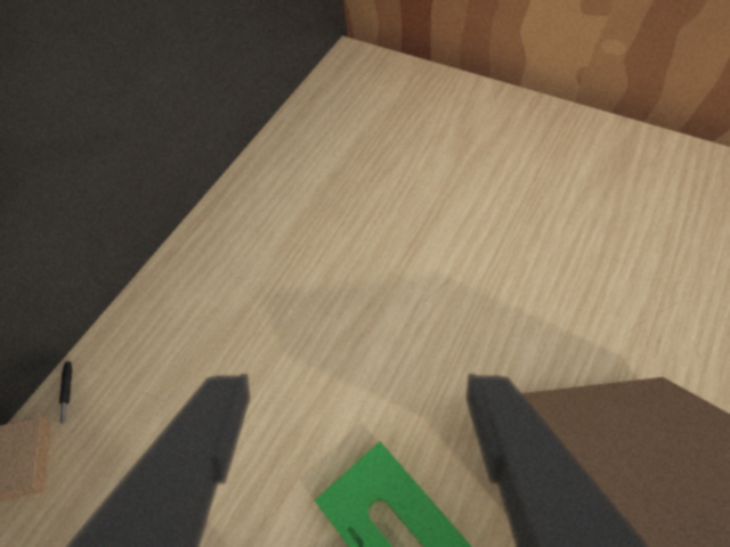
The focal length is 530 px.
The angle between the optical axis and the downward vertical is 31°.
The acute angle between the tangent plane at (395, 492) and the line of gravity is 90°.
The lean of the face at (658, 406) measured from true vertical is 38°.
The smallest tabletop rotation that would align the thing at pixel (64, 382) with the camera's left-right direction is 78°.
